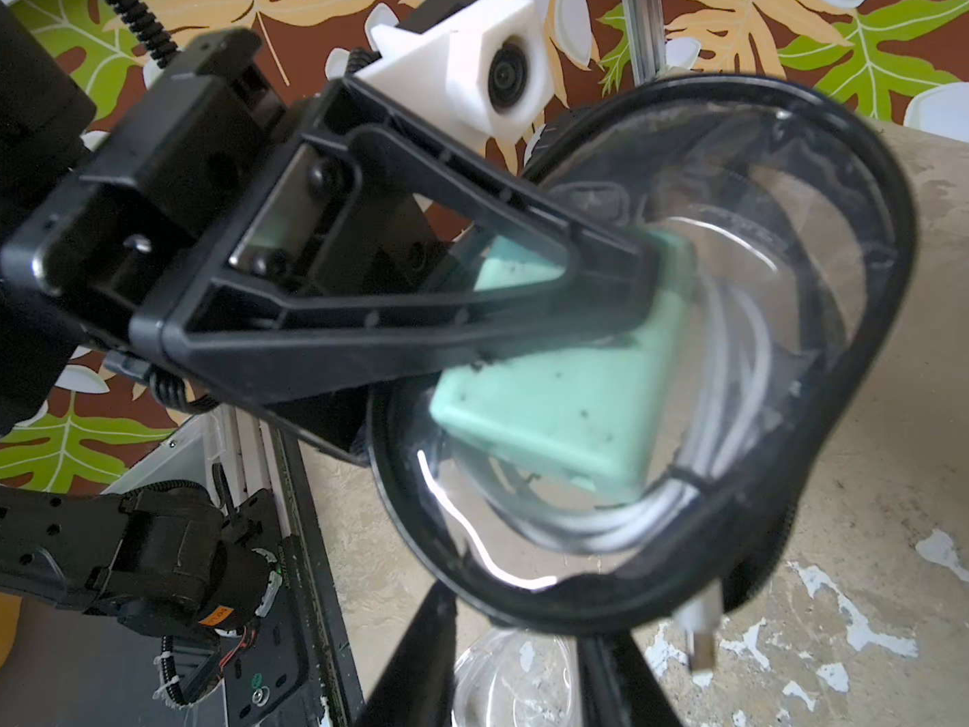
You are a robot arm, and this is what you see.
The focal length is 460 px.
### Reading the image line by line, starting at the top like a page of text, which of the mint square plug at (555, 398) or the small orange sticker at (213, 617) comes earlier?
The mint square plug.

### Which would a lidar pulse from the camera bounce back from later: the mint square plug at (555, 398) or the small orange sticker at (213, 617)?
The small orange sticker.

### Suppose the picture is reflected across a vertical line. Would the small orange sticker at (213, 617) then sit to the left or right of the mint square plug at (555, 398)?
Right.

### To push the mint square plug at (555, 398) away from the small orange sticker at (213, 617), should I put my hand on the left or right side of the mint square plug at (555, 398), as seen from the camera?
Left.

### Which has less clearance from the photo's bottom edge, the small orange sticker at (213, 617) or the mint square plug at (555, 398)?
The small orange sticker.

